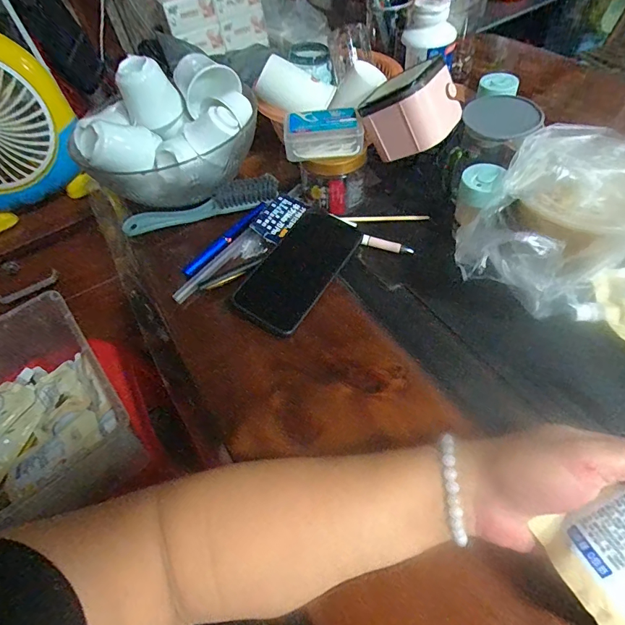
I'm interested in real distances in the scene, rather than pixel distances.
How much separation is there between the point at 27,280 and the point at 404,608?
0.675 metres

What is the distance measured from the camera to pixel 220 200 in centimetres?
51.4

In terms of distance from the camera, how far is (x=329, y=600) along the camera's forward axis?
0.274m

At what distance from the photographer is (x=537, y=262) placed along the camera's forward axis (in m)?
0.360

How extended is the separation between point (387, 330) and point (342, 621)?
23.3cm

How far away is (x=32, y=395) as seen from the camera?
565mm

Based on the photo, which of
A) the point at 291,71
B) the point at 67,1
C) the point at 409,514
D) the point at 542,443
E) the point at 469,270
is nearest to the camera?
the point at 542,443

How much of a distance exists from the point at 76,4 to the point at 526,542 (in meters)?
1.432

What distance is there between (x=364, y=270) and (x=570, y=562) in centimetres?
30.8

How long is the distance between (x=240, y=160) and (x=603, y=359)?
0.440 metres

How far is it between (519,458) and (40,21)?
1239 mm

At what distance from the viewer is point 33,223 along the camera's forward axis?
1.948 feet

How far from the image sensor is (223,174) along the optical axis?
1.585 feet

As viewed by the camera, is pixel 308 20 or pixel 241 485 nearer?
pixel 241 485

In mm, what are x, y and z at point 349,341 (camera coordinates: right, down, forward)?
(36, 28, 390)

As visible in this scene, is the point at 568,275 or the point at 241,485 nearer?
the point at 241,485

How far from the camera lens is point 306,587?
24.7 cm

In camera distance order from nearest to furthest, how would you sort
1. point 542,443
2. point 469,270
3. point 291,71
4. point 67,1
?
point 542,443 → point 469,270 → point 291,71 → point 67,1

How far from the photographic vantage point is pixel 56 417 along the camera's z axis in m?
0.540

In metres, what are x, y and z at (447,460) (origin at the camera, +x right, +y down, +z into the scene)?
(0.081, 0.089, 0.243)

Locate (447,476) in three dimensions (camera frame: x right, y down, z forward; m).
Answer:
(0.080, 0.097, 0.240)

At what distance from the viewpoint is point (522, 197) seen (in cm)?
39.5

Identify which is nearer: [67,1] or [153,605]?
[153,605]
